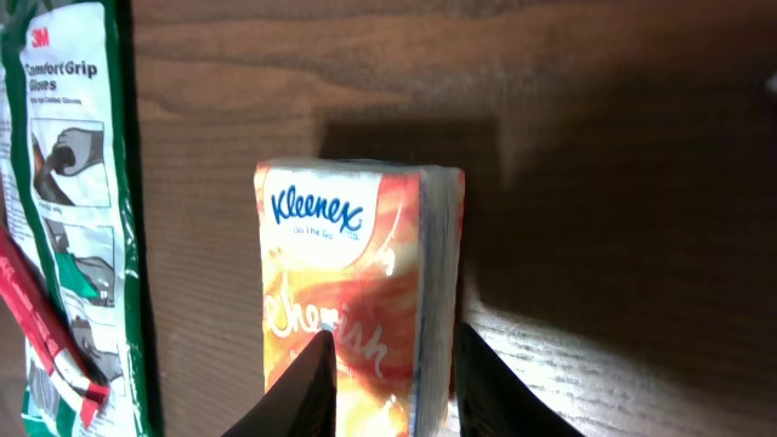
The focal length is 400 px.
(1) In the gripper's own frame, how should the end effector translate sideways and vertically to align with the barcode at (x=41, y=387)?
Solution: 0.213 m left / 0.126 m down
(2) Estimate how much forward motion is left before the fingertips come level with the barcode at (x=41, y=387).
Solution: 0.103 m
